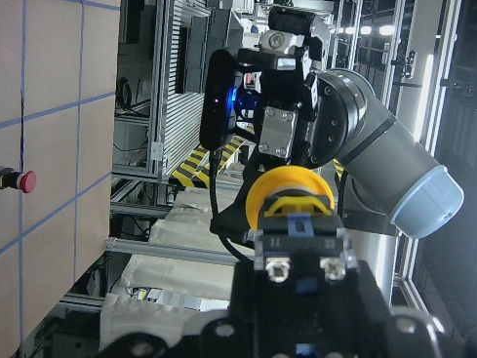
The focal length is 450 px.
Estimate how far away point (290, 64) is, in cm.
24.3
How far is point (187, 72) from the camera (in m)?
2.066
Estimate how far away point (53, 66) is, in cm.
94.4
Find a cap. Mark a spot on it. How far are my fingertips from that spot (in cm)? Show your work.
Where the fingertips would meet: pixel (300, 287), depth ≈ 16.0 cm
Cap: pixel (432, 201), depth ≈ 43.4 cm
Forward = object depth - fingertip depth = 43.4 - 16.0 = 27.4 cm
Right of the fingertips ≈ 14.8 cm
Down from the fingertips ≈ 1.5 cm
Straight-line distance = sqrt(forward^2 + right^2 + down^2) = sqrt(27.4^2 + 14.8^2 + 1.5^2) = 31.2 cm
